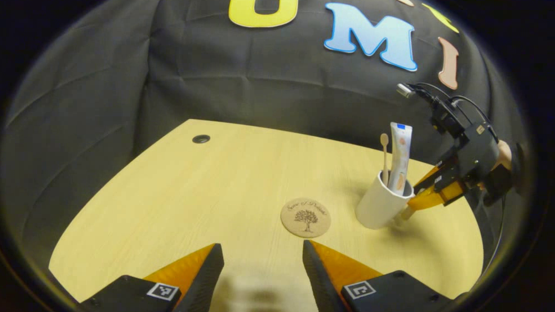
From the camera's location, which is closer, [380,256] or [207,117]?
[380,256]

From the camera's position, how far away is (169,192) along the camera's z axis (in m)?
0.337

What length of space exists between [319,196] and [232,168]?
23.7cm

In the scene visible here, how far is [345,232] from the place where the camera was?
1.031 feet

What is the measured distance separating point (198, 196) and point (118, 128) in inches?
33.62

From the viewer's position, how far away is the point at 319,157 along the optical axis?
562 mm

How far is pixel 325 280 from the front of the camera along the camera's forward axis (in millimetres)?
78

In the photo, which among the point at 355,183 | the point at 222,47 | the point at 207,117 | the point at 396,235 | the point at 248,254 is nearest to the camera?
the point at 248,254

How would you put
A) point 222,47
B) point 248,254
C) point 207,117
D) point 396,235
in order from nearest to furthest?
1. point 248,254
2. point 396,235
3. point 222,47
4. point 207,117

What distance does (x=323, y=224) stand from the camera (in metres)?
0.329

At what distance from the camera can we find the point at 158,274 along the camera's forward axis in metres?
0.068

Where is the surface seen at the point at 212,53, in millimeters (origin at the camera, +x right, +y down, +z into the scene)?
(-301, -575, 674)

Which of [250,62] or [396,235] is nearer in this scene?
[396,235]

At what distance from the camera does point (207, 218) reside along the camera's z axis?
0.982ft

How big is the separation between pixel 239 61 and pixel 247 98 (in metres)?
0.212

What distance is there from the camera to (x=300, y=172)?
47.9 cm

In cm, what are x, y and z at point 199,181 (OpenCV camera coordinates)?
(-18.5, 6.8, 38.7)

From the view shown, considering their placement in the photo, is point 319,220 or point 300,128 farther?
point 300,128

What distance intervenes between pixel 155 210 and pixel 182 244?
0.111m

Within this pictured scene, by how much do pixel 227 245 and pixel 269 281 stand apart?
0.101m

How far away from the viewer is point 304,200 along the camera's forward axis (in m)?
0.383

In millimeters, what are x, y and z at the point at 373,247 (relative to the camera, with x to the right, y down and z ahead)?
(207, 211, 278)

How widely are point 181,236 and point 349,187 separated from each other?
42.6 centimetres
